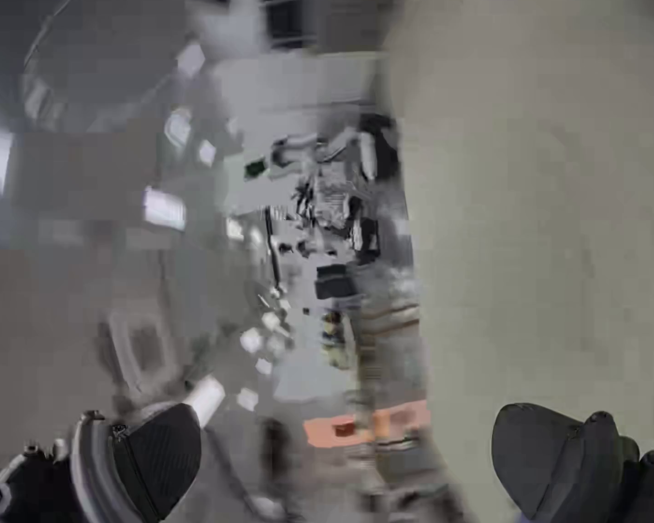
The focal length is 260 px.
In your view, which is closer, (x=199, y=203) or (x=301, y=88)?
(x=301, y=88)

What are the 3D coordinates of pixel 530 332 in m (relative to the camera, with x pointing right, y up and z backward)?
(0.419, -0.142, -0.411)

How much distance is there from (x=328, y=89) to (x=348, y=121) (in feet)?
2.633

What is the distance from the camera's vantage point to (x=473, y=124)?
0.495m

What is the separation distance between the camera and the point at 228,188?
233.43 inches

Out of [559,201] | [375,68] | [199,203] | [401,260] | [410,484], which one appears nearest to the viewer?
[559,201]

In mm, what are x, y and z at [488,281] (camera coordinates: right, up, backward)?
(404, -45, -569)

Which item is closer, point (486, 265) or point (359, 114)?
point (486, 265)

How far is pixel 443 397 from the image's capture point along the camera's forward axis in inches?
39.54

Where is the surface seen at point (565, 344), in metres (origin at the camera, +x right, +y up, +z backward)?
(0.416, -0.139, -0.309)

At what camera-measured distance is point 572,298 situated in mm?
290

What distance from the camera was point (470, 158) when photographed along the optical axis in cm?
54.9

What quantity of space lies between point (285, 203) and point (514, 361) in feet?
19.520

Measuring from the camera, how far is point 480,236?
1.893ft

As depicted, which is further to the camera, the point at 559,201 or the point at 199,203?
the point at 199,203

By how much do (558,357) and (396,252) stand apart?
3.149m

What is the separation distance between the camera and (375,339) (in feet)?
6.267

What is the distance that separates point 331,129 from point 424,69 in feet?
10.822

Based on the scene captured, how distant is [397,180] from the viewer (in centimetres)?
258.2

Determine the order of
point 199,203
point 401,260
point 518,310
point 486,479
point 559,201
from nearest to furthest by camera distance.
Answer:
point 559,201 < point 518,310 < point 486,479 < point 401,260 < point 199,203

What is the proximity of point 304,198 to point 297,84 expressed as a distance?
140.9cm

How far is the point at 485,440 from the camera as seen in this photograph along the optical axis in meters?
0.628

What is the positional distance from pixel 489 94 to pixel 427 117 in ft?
1.131
